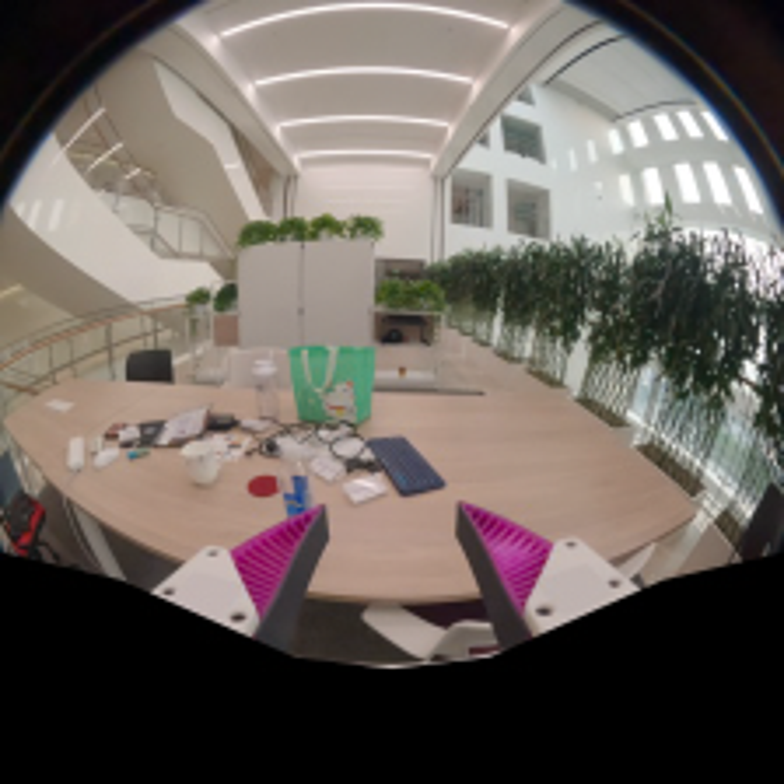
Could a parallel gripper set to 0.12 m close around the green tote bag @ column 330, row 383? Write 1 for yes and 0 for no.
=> 0
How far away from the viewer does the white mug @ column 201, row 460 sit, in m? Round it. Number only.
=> 0.62
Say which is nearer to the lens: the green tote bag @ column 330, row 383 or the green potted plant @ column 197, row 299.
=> green tote bag
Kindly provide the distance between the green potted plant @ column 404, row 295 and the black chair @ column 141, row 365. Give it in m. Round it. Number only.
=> 2.71
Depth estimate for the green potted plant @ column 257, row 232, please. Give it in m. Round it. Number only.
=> 2.92
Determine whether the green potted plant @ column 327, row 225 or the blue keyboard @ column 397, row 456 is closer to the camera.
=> blue keyboard
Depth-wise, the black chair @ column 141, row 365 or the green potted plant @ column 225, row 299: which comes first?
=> black chair
